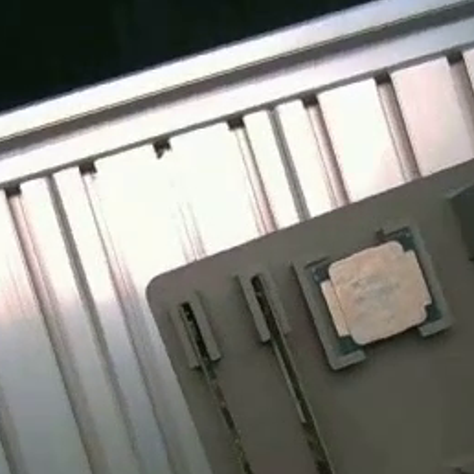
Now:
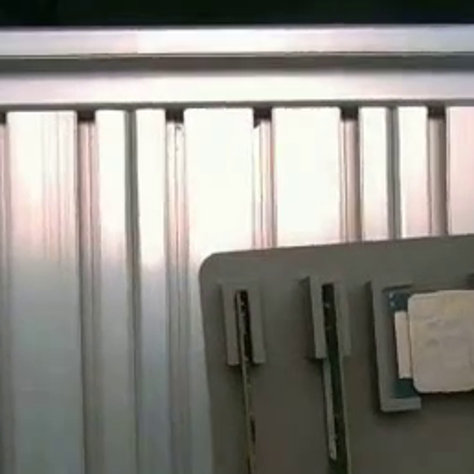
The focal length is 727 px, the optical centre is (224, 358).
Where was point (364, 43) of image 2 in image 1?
[231, 59]
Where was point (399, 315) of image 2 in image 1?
[324, 284]
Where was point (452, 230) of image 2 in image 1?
[352, 197]
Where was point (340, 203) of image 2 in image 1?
[250, 201]
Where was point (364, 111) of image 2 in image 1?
[248, 118]
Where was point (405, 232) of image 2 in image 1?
[312, 211]
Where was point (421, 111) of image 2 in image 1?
[297, 103]
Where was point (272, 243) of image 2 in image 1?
[201, 252]
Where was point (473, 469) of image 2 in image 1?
[427, 396]
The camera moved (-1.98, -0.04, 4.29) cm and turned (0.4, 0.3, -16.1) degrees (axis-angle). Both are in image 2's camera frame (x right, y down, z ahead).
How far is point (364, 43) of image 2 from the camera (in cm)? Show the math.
Same point in image 1: (231, 59)
Lens distortion: small
With the camera's turn undone = (231, 59) rotated by (-0.4, -0.3, 16.1) degrees = (309, 78)
Shift in x = 309 - 364 = -55 px
Pixels from centre = 309 - 224 = 85 px
Depth = (focal length × move right - pixels from centre × move ahead) / shift = (727 × (-1.98) - 85 × 4.29) / (-55) = (-1439.46 - 364.65) / (-55) = -1804.11 / (-55) = 32.8 cm
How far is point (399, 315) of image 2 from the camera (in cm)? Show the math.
Same point in image 1: (324, 284)
Lens distortion: small
With the camera's turn undone = (324, 284) rotated by (-0.4, -0.3, 16.1) degrees = (336, 319)
Shift in x = 336 - 399 = -63 px
Pixels from centre = 336 - 224 = 112 px
Depth = (focal length × move right - pixels from centre × move ahead) / shift = (727 × (-1.98) - 112 × 4.29) / (-63) = (-1439.46 - 480.48) / (-63) = -1919.94 / (-63) = 30.5 cm
